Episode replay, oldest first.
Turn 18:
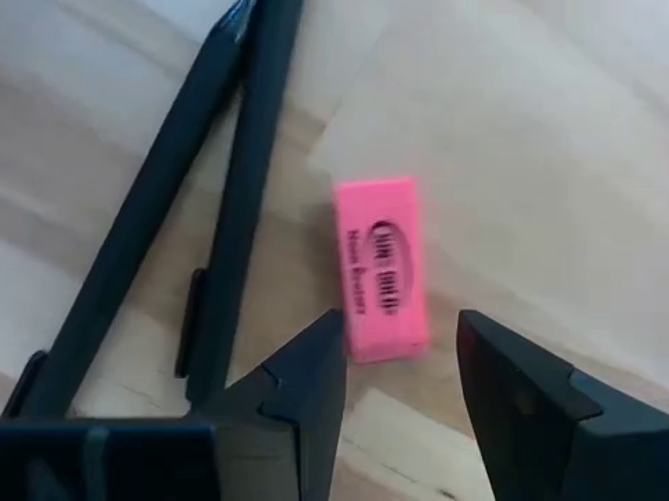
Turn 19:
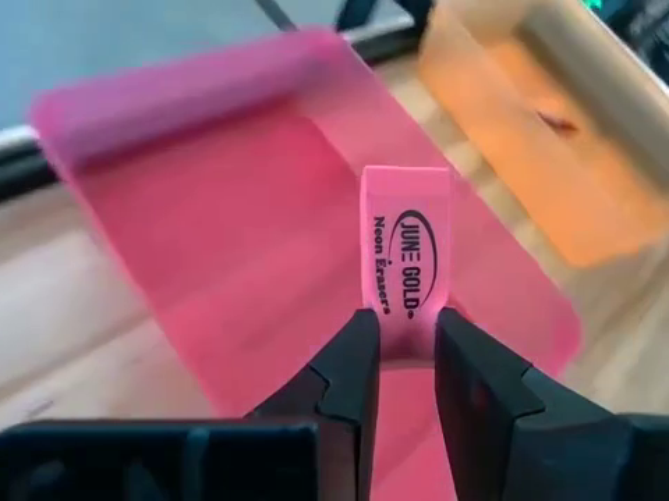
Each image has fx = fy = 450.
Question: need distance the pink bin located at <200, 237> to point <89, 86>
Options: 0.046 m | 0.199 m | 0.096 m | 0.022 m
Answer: 0.096 m

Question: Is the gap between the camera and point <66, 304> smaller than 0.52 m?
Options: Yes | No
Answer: Yes

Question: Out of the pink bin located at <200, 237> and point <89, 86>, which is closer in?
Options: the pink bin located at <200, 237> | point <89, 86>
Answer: point <89, 86>

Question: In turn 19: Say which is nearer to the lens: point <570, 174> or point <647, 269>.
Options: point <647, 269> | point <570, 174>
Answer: point <570, 174>

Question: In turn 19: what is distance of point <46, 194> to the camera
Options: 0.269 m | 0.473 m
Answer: 0.269 m

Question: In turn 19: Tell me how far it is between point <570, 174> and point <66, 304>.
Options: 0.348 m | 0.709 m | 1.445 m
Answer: 0.348 m

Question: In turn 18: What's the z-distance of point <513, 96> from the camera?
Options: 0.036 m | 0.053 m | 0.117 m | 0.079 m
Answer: 0.117 m

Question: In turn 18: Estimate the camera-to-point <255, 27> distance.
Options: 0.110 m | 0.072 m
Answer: 0.110 m

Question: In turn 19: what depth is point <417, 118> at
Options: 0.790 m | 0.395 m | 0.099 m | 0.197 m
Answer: 0.395 m

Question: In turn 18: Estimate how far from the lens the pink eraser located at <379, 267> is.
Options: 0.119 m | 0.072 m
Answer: 0.119 m

